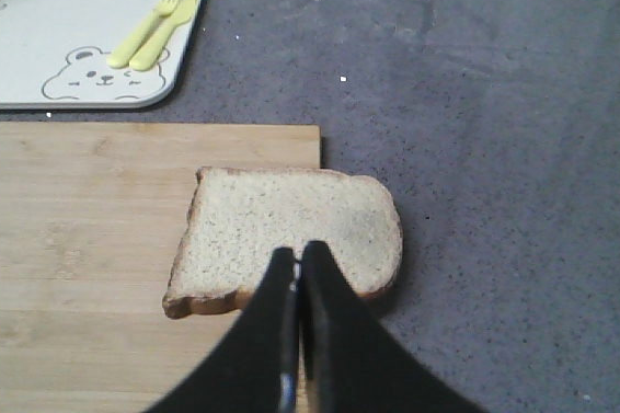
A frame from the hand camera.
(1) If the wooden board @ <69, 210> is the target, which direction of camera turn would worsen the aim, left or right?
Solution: right
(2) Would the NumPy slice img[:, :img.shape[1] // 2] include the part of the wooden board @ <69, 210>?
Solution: yes
